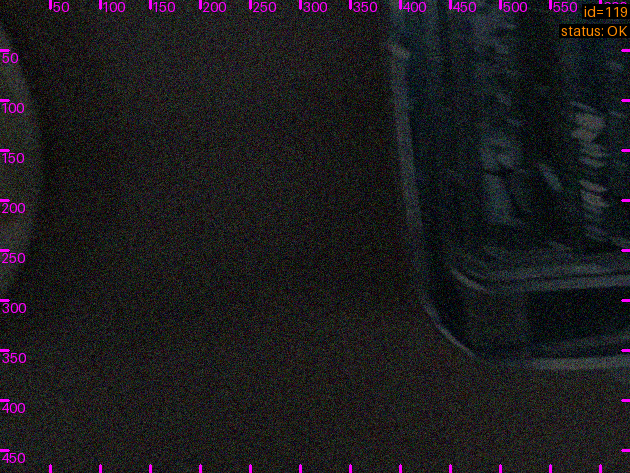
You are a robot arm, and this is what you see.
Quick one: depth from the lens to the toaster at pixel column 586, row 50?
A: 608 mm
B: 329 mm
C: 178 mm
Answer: B
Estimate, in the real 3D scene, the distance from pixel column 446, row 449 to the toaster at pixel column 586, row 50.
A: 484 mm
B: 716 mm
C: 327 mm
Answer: C
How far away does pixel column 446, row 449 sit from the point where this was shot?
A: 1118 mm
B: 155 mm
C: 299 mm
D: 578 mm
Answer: D
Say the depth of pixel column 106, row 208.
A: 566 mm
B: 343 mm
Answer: A
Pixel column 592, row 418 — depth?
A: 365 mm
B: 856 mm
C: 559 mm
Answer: C
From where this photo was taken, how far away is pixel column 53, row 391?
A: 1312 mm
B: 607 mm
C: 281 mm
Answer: B
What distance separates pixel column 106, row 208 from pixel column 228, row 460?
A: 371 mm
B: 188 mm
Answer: B
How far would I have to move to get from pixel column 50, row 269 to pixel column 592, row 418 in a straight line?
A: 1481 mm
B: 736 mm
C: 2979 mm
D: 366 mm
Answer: D
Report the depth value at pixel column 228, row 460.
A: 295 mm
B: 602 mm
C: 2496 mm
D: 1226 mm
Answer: B
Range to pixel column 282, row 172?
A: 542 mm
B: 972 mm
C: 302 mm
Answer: A
